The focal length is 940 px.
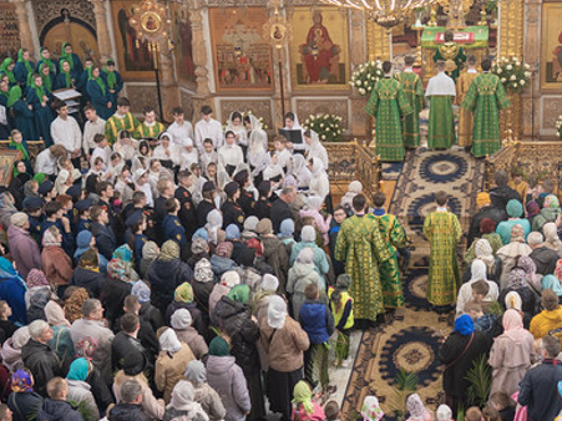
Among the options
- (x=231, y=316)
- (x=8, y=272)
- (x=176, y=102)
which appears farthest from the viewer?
(x=176, y=102)

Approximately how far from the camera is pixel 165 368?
8.29m

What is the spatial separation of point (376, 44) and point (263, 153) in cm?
450

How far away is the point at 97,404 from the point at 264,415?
6.58 feet

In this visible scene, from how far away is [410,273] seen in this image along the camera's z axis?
495 inches

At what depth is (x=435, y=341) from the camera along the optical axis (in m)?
11.0

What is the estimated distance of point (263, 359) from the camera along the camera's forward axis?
31.5 feet

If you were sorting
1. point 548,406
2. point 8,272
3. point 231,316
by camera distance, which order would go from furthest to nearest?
point 8,272 > point 231,316 > point 548,406

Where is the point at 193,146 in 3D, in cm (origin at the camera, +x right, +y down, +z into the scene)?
(-135, -101, 1515)

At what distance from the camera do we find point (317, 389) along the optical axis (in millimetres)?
10145

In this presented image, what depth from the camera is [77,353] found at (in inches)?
343

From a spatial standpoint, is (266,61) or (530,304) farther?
(266,61)

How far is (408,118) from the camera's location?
53.4ft

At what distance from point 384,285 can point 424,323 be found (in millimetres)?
673

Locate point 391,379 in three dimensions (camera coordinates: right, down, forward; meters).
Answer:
(1.24, 1.87, 10.43)

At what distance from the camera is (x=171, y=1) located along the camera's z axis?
18798 mm

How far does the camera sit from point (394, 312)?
11729 millimetres

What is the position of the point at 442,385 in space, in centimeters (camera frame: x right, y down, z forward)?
(165, 178, 947)

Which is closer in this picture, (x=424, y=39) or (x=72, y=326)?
(x=72, y=326)

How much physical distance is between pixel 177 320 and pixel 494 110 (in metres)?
8.74

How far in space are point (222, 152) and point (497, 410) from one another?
314 inches

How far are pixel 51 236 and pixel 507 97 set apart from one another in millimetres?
8534

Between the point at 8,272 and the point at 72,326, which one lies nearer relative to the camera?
the point at 72,326
